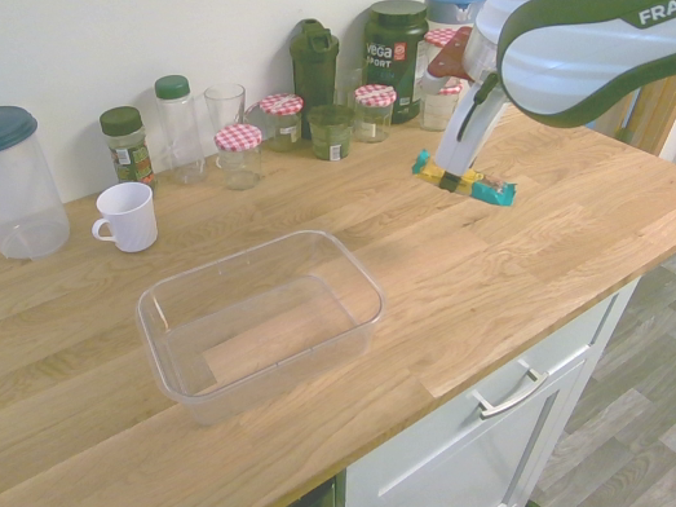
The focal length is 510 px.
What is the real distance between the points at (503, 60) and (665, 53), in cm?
10.5
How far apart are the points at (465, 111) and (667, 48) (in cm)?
19.9
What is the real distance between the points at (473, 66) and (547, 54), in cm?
16.8
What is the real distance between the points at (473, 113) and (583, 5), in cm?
15.4
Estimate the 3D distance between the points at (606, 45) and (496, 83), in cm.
17.2
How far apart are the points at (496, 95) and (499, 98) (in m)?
0.006
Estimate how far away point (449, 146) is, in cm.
53.1
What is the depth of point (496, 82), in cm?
50.4
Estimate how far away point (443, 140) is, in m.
0.530
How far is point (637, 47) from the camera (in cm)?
32.3
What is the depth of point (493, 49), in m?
0.494
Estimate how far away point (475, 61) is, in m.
0.520
